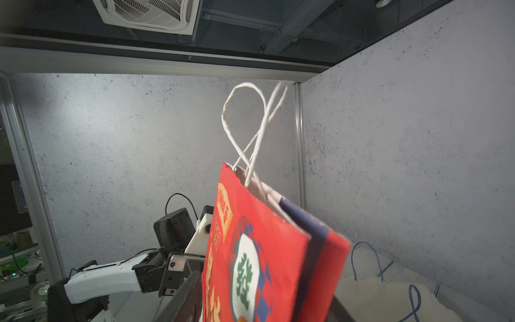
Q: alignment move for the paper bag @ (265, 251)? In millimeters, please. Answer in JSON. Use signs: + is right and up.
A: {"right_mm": 3, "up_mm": 33}
